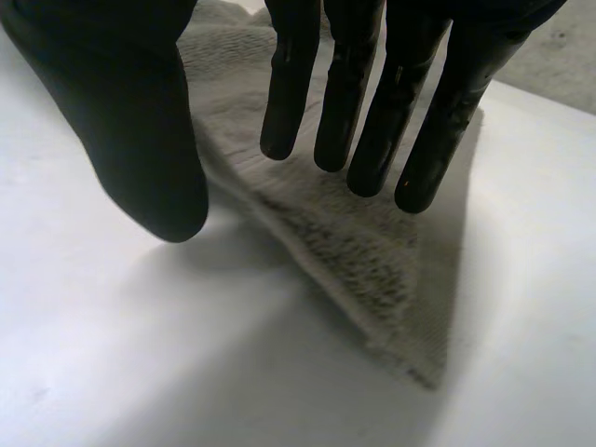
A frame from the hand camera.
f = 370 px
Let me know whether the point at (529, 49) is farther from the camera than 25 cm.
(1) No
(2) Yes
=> 2
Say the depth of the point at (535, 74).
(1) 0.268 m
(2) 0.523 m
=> 2
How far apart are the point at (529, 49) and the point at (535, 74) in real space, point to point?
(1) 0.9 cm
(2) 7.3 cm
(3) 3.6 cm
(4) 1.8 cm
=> 3
